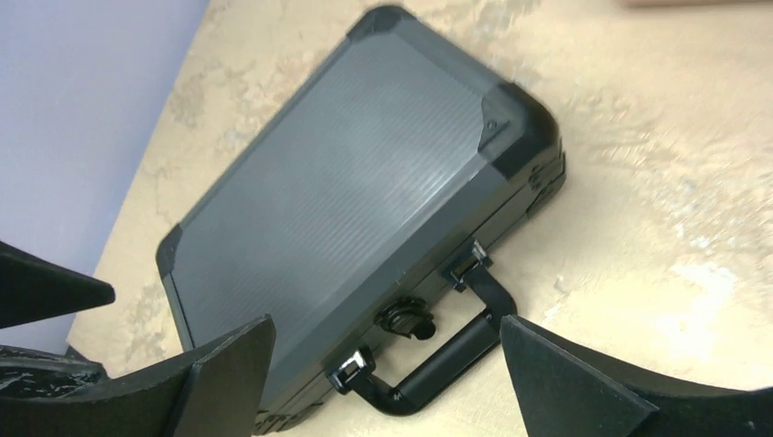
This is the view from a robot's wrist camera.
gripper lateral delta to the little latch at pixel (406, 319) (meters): 0.012 to the right
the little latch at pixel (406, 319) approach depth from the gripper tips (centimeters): 8.1
